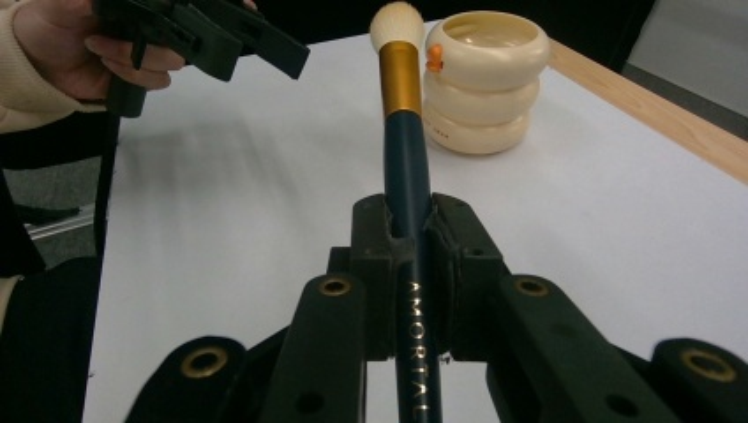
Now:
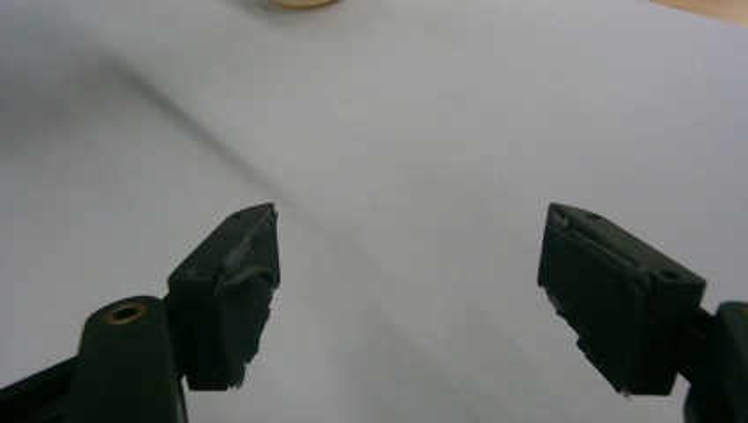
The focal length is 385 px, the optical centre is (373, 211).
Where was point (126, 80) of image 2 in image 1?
[288, 184]
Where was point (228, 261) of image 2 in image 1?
on the gripper
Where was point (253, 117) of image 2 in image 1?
hidden
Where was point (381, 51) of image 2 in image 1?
[522, 229]
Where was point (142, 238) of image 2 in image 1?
hidden
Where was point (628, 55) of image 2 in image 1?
out of view
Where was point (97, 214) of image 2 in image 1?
[229, 321]
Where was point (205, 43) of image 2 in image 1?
[361, 165]
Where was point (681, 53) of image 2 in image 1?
out of view
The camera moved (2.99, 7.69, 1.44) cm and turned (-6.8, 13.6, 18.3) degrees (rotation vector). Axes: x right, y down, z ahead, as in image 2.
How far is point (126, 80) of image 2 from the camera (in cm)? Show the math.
Same point in image 1: (288, 184)
Lens distortion: small
Corrected for the turn = (288, 184) rotated by (6.8, -13.6, -18.3) degrees = (172, 180)
Parallax in y = 180 - 80 = 100 px
Pixels from centre = 180 - 211 = -31 px
Depth = (focal length * move down - pixels from centre * move ahead) / parallax = (385 * 7.69 - (-31) * 1.44) / 100 = (2960.65 - (-44.64)) / 100 = 3005.29 / 100 = 30.1 cm
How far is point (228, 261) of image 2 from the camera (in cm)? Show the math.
Same point in image 1: it moves with the camera, so can't triangulate
Depth: about 7.4 cm
